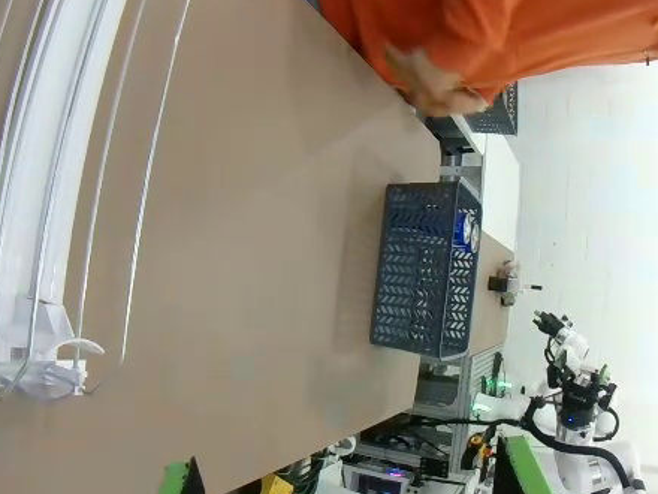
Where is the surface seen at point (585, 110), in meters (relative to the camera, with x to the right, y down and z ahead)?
(2.279, -1.280, 4.399)

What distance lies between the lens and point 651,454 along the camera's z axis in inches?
144.92

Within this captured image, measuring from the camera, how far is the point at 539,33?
0.675 metres

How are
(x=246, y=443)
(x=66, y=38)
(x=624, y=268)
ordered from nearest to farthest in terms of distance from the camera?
(x=66, y=38), (x=246, y=443), (x=624, y=268)

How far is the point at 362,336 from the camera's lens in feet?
2.851

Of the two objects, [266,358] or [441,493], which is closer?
[266,358]

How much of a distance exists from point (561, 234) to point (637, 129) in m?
1.198

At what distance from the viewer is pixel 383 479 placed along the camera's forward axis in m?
2.794

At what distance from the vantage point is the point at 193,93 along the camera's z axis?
1.579 feet

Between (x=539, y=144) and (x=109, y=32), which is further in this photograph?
(x=539, y=144)

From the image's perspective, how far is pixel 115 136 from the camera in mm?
404

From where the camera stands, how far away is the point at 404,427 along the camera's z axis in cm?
284.4

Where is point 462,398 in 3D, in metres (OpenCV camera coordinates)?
(0.669, 0.746, 2.552)

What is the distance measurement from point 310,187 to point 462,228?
13.00 inches

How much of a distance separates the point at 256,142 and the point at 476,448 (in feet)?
8.618

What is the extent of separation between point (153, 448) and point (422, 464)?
2.506 metres

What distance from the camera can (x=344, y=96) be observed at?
75.5 centimetres

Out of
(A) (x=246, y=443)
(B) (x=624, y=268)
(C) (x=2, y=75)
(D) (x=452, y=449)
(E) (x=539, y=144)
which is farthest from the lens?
(E) (x=539, y=144)

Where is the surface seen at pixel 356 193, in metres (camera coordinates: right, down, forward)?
(0.041, -0.080, 0.808)

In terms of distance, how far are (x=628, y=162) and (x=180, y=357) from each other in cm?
465.9

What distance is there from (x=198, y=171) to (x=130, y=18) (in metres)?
0.156

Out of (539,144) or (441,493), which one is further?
(539,144)

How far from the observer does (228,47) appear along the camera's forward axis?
0.518 meters
